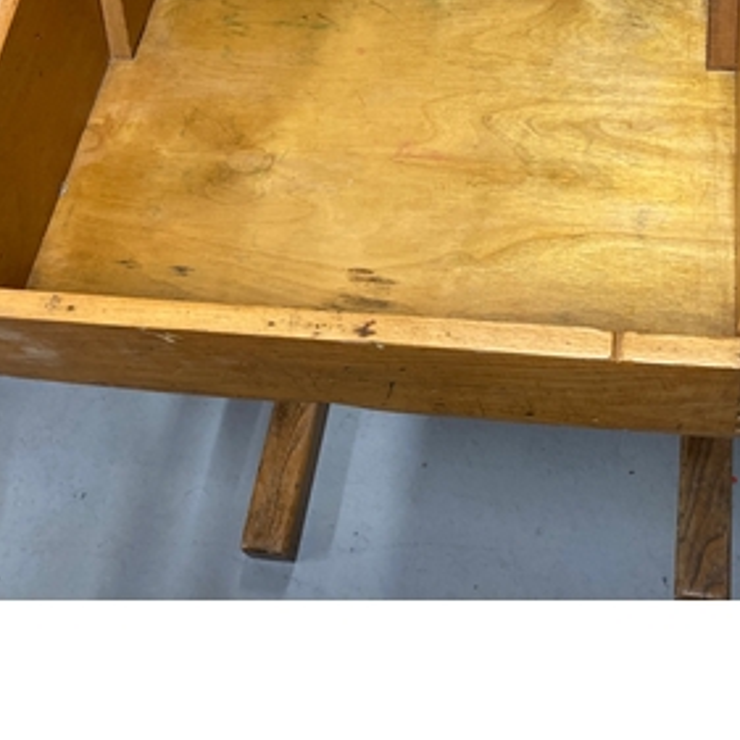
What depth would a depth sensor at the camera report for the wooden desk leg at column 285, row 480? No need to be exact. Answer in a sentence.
It's about 1.6 m away.
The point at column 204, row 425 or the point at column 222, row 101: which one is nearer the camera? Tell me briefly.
The point at column 222, row 101.
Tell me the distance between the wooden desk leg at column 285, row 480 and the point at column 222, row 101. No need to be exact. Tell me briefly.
Best guess: 0.3 m.
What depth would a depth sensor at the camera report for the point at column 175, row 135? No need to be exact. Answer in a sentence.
It's roughly 1.5 m from the lens.
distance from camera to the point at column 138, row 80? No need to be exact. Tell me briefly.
Approximately 1.5 m.
